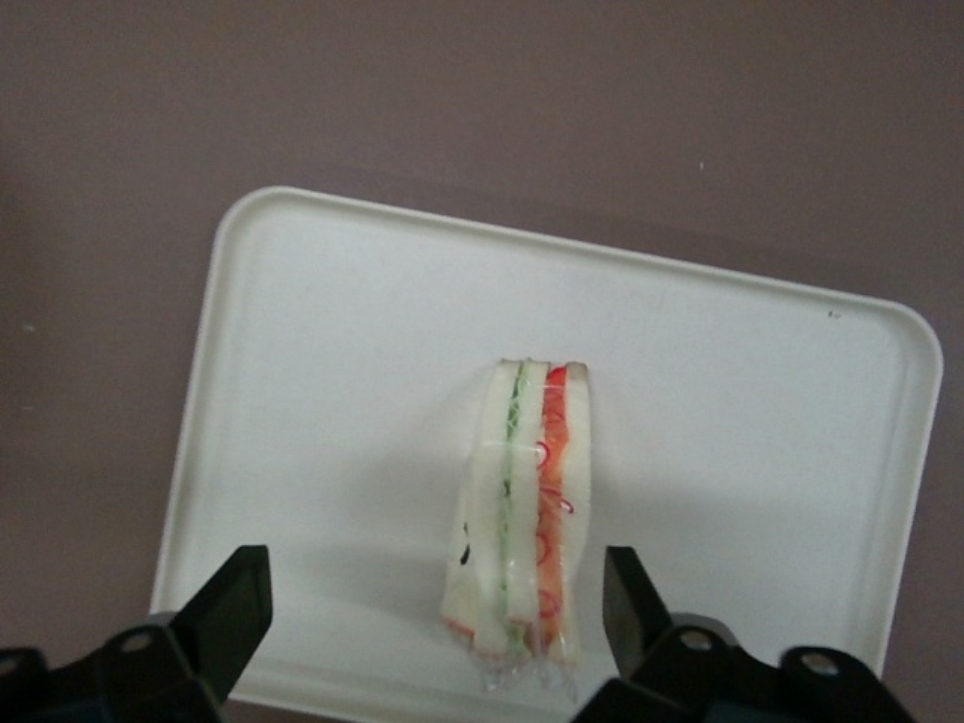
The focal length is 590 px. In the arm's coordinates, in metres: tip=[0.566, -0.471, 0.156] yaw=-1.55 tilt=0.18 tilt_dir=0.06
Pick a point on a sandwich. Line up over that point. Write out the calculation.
Sandwich: pixel (520, 512)
Spot straight below the gripper: (461, 482)
Error right in the picture ≈ 0.027 m
Error up in the picture ≈ -0.008 m
Picture right, in the arm's axes = (cos(yaw), sin(yaw)) = (cos(-1.55), sin(-1.55)) = (0.021, -1.000)
Picture up, in the arm's axes = (-sin(yaw), cos(yaw)) = (1.000, 0.021)
Move = error right × picture right + error up × picture up = 0.027 × (0.021, -1.000) + (-0.008) × (1.000, 0.021) = (-0.007, -0.027) m
New position = tip + move = (0.566, -0.471) + (-0.007, -0.027) = (0.559, -0.498) m
Length of the move = √((-0.007)² + (-0.027)²) = 0.028 m
Lined up to begin with (within 0.02 m)? 0.028 ≥ 0.02, so no
